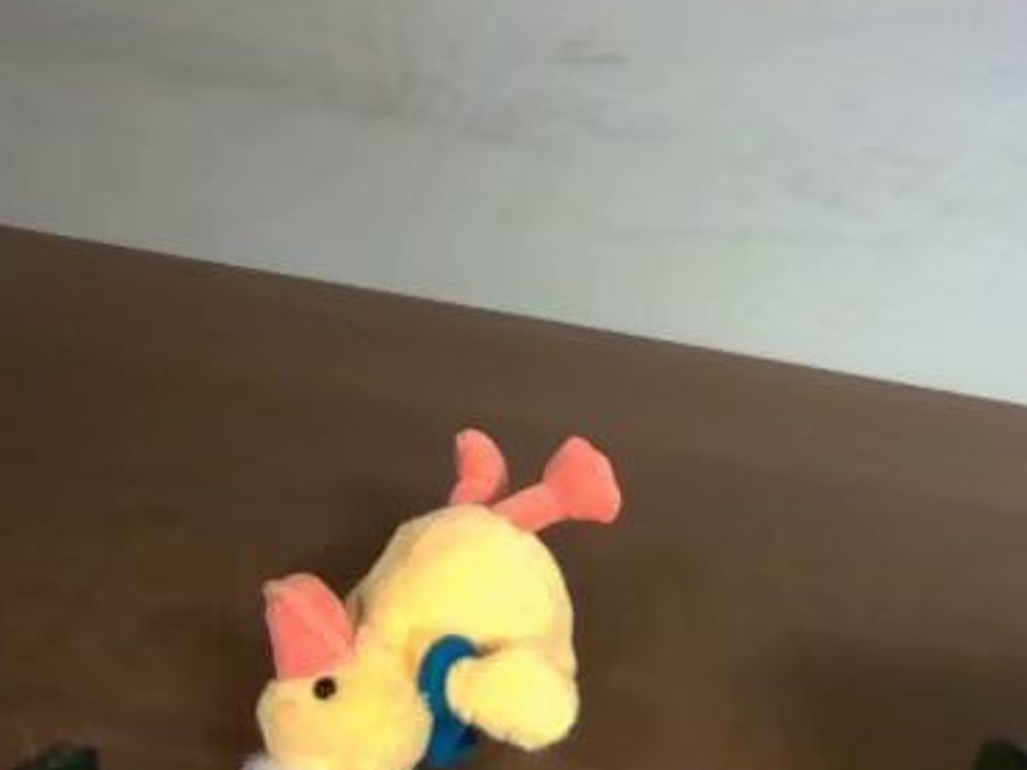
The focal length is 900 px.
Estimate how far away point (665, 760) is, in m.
0.307
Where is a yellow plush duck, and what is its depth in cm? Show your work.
Pixel: (424, 663)
Opposite edges: (266, 612), (571, 650)
Apparent span = √((571 - 266)² + (650 - 612)²) = 307 px
Real span ≈ 9.6 cm
Distance from the camera = focal length · real span / apparent span = 900 · 9.6 / 307 = 28.1 cm
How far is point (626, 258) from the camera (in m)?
0.599
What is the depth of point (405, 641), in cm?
27.1
